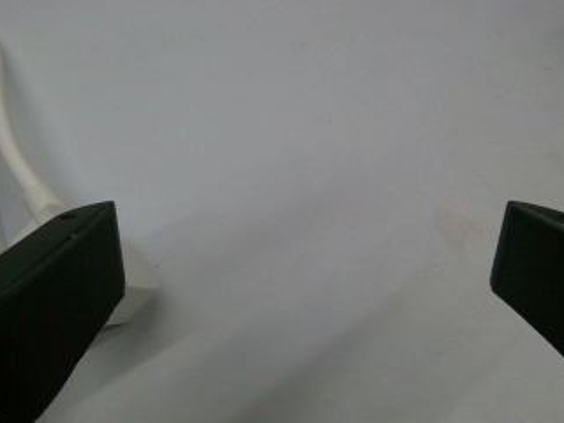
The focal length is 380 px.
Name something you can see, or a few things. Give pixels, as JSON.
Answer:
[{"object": "cord", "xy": [2, 133]}]

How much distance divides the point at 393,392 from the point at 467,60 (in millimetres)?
215

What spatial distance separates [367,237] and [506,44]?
206mm

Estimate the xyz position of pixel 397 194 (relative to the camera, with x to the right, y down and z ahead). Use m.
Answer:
(0.052, -0.008, 0.173)

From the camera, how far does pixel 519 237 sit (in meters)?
0.084

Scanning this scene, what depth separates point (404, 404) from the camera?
125 millimetres

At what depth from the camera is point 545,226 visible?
78 mm

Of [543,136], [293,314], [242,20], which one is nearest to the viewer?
[293,314]

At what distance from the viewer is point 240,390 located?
0.122 metres

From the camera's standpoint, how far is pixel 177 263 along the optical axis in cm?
14.4

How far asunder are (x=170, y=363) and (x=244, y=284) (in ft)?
0.119

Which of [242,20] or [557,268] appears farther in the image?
[242,20]

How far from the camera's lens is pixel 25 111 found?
0.178 m

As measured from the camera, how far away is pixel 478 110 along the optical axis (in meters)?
0.217

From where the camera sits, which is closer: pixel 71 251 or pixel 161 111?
pixel 71 251

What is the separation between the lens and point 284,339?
13.2 centimetres

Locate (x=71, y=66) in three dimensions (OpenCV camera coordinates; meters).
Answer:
(-0.110, -0.076, 0.199)
